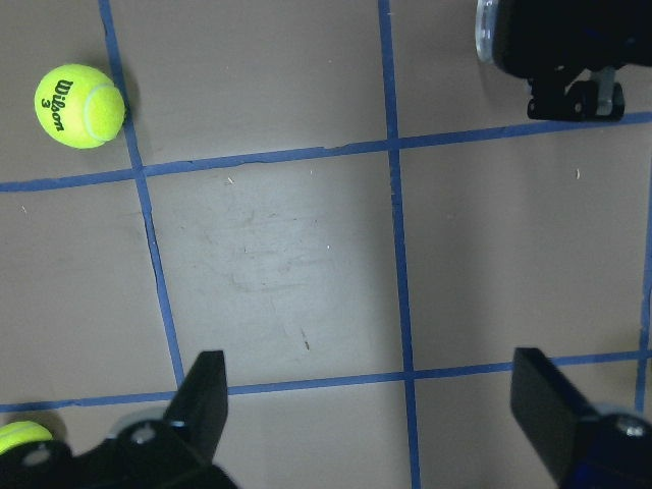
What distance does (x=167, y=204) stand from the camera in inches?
17.93

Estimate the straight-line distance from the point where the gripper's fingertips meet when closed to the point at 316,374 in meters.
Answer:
0.358

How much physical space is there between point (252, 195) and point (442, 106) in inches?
7.60

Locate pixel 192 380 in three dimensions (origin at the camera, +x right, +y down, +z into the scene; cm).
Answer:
(-3.7, 3.5, 12.3)

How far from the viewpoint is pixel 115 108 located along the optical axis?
1.316ft

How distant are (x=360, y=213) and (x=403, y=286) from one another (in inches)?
3.42

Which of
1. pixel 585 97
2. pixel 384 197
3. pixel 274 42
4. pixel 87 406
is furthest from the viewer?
pixel 87 406

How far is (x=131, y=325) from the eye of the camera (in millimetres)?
490

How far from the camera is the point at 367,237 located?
1.515 ft

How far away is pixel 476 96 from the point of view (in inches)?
16.77

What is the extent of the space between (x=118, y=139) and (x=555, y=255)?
42.9 centimetres

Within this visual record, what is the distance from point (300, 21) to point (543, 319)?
36.8 centimetres

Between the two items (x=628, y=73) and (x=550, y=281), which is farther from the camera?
(x=550, y=281)

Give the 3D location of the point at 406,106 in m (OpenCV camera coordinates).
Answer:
(0.065, -0.123, 0.429)

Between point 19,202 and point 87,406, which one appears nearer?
point 19,202

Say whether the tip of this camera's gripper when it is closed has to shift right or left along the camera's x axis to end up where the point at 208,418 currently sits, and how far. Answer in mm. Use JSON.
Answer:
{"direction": "left", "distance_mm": 44}

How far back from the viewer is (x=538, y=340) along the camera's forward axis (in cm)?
48.8

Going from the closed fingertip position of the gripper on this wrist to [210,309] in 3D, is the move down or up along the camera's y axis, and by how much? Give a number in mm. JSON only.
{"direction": "down", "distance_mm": 29}

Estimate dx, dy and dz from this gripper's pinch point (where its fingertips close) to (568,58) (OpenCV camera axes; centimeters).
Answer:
(12.9, -14.9, 12.6)

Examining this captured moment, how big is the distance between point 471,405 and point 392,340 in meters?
0.115

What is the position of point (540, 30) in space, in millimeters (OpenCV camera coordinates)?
(124, -128, 286)

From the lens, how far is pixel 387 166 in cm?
44.4

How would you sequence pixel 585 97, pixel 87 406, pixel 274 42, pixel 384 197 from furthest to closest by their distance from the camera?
pixel 87 406 > pixel 384 197 > pixel 274 42 > pixel 585 97

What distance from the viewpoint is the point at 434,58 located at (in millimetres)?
418

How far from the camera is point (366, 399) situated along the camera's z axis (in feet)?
1.668

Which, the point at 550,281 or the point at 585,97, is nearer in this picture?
the point at 585,97

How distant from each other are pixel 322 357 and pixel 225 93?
276mm
